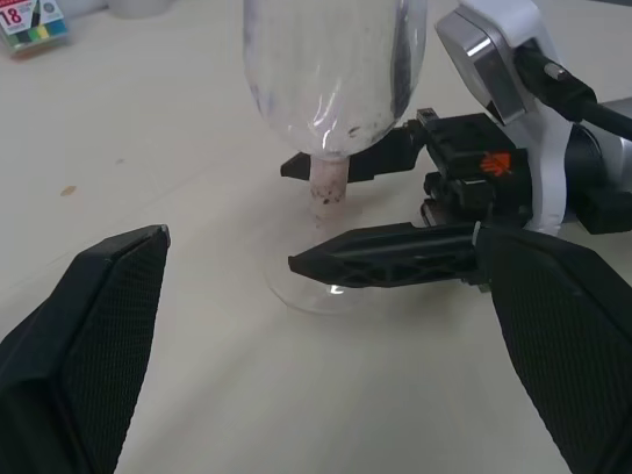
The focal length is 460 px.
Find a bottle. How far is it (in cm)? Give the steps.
Pixel: (340, 85)
Endpoints: (249, 83), (416, 83)
Size in the image = 416 - 249 = 167 px
True size ≈ 6.0 cm
Distance = focal length · true size / size in the image = 460 · 6.0 / 167 = 16.5 cm
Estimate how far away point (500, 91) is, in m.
0.161
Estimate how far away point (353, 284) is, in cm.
17.4
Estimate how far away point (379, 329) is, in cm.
22.3
